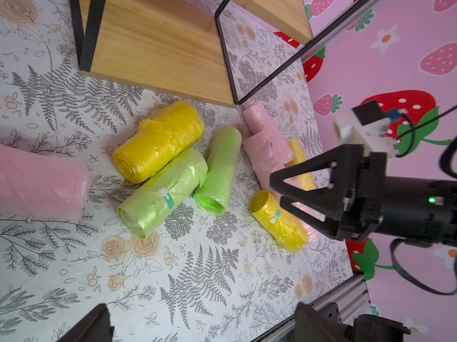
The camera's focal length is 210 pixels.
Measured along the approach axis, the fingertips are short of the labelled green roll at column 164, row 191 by 17.9 cm.
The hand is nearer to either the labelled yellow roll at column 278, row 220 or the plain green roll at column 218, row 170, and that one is the plain green roll.
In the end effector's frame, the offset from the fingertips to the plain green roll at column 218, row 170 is 2.0 cm right, 3.4 cm down and 25.4 cm forward.
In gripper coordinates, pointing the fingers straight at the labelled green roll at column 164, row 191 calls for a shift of 5.4 cm left and 3.2 cm down.
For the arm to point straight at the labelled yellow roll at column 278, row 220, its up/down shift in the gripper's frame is 13.2 cm down.
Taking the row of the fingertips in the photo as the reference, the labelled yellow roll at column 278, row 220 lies above it.
